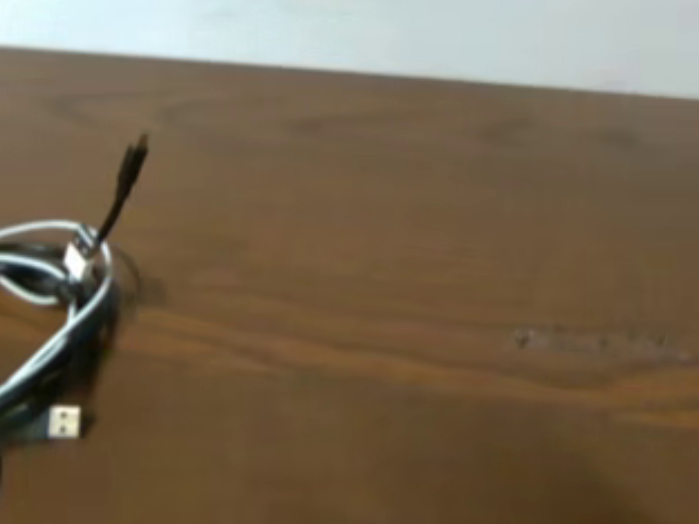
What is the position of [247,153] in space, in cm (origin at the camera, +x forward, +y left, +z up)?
(49.7, 7.0, 7.5)

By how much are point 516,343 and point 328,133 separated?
0.777 feet

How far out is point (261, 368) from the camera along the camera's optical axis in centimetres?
33.6

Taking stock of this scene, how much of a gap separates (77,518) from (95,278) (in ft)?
0.423

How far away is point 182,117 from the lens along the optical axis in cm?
54.0

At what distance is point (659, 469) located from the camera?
0.295 metres

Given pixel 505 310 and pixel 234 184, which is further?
pixel 234 184

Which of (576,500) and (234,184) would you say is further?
(234,184)

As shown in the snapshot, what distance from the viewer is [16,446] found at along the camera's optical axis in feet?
0.984

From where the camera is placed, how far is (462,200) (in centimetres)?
45.3

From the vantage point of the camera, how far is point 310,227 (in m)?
0.428

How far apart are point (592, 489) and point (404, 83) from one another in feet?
1.282

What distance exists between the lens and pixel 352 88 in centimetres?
58.6

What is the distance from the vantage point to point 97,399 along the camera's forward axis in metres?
0.320

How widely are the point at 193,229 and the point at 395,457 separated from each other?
193mm

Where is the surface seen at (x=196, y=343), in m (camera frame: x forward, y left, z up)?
(0.349, 0.073, -0.038)

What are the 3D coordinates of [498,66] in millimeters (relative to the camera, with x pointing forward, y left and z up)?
(589, -123, 161)

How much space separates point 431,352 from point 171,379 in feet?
0.392

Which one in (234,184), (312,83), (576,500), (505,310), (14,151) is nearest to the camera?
(576,500)

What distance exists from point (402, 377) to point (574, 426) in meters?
0.076

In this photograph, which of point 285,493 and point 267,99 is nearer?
point 285,493

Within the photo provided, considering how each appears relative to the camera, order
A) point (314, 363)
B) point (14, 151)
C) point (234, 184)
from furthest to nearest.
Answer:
point (14, 151), point (234, 184), point (314, 363)

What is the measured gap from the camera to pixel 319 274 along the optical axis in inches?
15.47
